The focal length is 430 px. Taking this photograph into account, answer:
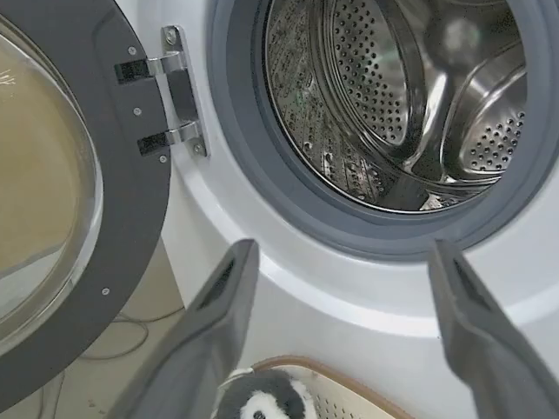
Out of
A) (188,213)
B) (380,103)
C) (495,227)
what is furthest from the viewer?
(380,103)

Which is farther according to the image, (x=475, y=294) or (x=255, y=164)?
(x=255, y=164)

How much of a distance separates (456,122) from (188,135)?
17.45 inches

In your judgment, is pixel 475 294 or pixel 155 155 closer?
pixel 475 294

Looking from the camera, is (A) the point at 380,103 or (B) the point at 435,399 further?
(A) the point at 380,103

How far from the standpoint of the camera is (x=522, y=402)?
0.064m

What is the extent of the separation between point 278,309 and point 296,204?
0.153 m

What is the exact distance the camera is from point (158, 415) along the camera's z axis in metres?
0.067

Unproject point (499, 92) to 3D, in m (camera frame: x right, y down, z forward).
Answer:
(0.332, -0.179, 0.616)

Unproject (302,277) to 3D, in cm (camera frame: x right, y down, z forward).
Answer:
(2.8, 8.3, 51.6)

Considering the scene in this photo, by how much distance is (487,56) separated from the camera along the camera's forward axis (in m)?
0.621

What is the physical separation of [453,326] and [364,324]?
0.403 m

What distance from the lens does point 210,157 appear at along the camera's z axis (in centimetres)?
52.0

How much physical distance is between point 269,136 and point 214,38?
0.408 feet

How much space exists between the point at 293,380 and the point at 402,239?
0.764 feet

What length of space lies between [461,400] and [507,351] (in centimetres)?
43.3

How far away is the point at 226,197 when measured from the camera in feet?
1.760

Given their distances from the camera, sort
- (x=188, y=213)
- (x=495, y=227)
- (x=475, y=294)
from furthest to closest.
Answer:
(x=188, y=213) > (x=495, y=227) > (x=475, y=294)

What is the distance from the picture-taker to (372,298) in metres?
0.464

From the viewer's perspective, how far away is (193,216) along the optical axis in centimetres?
56.4

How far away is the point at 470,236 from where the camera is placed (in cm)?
36.1

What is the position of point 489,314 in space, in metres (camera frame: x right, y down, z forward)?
(0.042, 0.021, 0.081)

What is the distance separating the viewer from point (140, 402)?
69 millimetres
